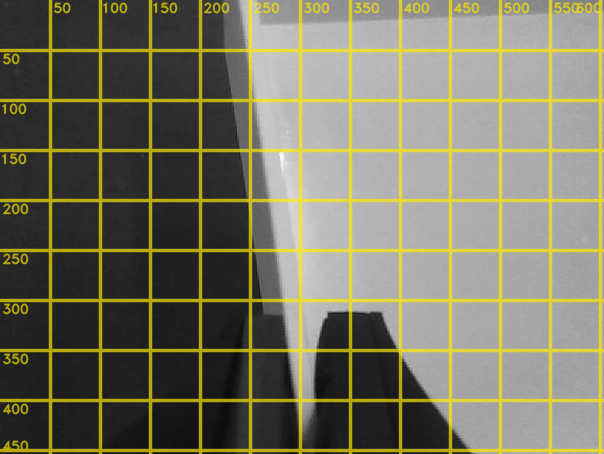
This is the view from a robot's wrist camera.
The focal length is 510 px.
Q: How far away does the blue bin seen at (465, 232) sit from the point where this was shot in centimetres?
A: 22.3 cm
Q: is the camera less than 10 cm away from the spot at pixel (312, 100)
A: no
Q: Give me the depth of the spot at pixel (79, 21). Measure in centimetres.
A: 64.1 cm
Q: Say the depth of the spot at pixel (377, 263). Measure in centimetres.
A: 21.1 cm
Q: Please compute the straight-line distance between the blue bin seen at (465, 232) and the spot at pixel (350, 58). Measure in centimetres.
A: 9.0 cm
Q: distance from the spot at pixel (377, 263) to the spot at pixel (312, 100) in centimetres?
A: 7.3 cm
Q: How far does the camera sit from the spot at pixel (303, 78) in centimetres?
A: 21.8 cm
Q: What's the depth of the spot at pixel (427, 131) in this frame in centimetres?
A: 22.7 cm
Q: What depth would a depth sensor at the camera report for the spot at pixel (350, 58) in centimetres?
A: 22.2 cm
